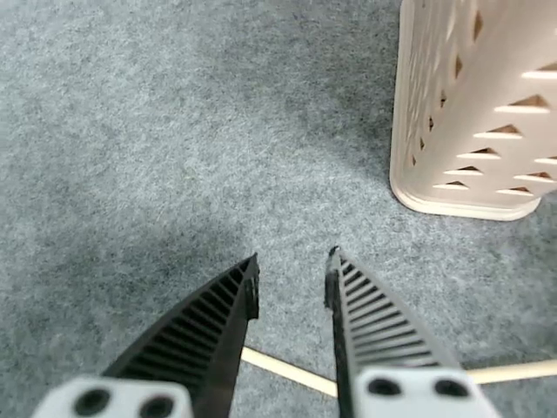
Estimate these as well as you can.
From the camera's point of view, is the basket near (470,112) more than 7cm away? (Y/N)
Y
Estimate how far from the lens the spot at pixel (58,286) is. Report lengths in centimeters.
20.3cm
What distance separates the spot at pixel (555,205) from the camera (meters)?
0.188m
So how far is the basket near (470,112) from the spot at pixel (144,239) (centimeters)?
16.1cm
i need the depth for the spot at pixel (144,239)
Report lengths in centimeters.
20.6cm
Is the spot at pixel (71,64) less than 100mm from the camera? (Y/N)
N
